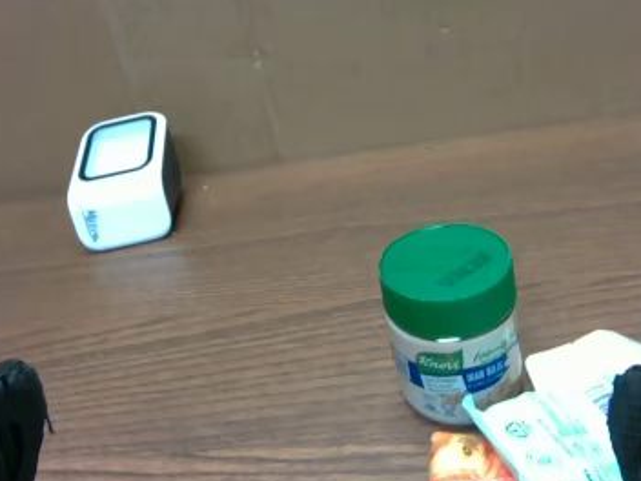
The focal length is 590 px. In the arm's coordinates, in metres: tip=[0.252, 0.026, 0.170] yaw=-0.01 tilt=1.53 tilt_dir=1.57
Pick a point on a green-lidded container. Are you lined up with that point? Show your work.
Green-lidded container: at (448, 266)
Going straight down, the gripper lands: below the image
Gap right in the image ≈ 0.034 m
Gap up in the image ≈ 0.163 m
Image right, in the arm's axes = (cos(yaw), sin(yaw)) = (cos(-0.01), sin(-0.01)) = (1.000, -0.010)
Image up, in the arm's axes = (-sin(yaw), cos(yaw)) = (0.010, 1.000)
Move = gap right × image right + gap up × image up = 0.034 × (1.000, -0.010) + 0.163 × (0.010, 1.000) = (0.036, 0.163) m
Target = tip + move = (0.252, 0.026) + (0.036, 0.163) = (0.288, 0.189) m
Length of the move = √(0.036² + 0.163²) = 0.167 m
Lined up (within 0.02 m)? 0.167 ≥ 0.02, so no
